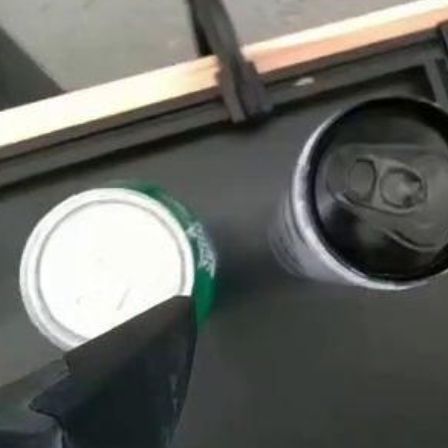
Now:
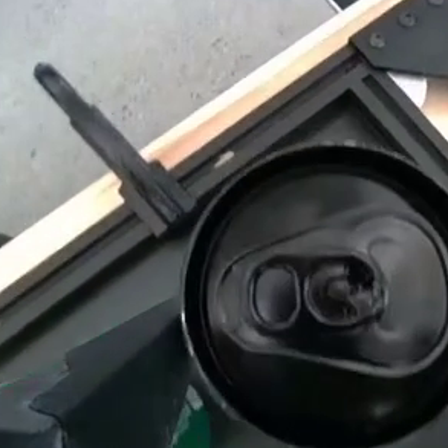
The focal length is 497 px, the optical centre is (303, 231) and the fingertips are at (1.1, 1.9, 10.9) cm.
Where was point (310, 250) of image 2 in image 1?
[391, 158]
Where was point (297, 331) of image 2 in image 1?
[360, 204]
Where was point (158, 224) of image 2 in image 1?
[238, 113]
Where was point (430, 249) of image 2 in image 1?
out of view
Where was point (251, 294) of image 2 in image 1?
[347, 172]
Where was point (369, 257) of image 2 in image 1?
[423, 177]
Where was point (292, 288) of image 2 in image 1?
[372, 178]
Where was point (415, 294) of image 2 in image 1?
[440, 209]
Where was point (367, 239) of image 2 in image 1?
[425, 166]
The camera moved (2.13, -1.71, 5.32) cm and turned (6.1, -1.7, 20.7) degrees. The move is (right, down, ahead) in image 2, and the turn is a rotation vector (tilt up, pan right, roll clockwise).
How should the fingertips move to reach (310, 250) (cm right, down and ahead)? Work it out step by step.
In image 1: (391, 158)
Lens distortion: small
With the camera's turn undone = (391, 158) rotated by (-6.1, 1.7, -20.7) degrees = (383, 181)
Parallax in x = 383 - 310 = 73 px
Pixels from centre = 383 - 303 = 80 px
Depth = (focal length * move right - pixels from centre * move ahead) / parallax = (497 * 2.13 - 80 * 5.32) / 73 = (1058.61 - 425.6) / 73 = 633.01 / 73 = 8.7 cm
Right of the camera = (x - centre x) * depth / focal length = (310 - 303) * 8.7 / 497 = 0.1 cm
Down from the camera = (y - centre y) * depth / focal length = (250 - 231) * 8.7 / 497 = 0.3 cm
From the fingertips = (right, down, depth) - fingertips = (0.1, 0.3, 8.7) - (1.1, 1.9, 10.9) = (-1.0, -1.6, -2.2) cm
If I closed now, would that point be between the fingertips? no
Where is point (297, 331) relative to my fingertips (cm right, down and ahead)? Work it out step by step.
In image 1: (360, 204)
Lens distortion: small
With the camera's turn undone = (360, 204) rotated by (-6.1, 1.7, -20.7) degrees = (371, 235)
Parallax in y = 235 - 331 = -96 px
Pixels from centre = 235 - 231 = 4 px
Depth = (focal length * move down - pixels from centre * move ahead) / parallax = (497 * (-1.71) - 4 * 5.32) / (-96) = (-849.87 - 21.28) / (-96) = -871.15 / (-96) = 9.1 cm
Right of the camera = (x - centre x) * depth / focal length = (297 - 303) * 9.1 / 497 = -0.1 cm
Down from the camera = (y - centre y) * depth / focal length = (331 - 231) * 9.1 / 497 = 1.8 cm
From the fingertips = (right, down, depth) - fingertips = (-0.1, 1.8, 9.1) - (1.1, 1.9, 10.9) = (-1.2, -0.1, -1.8) cm
If I closed now, would that point be between the fingertips? yes
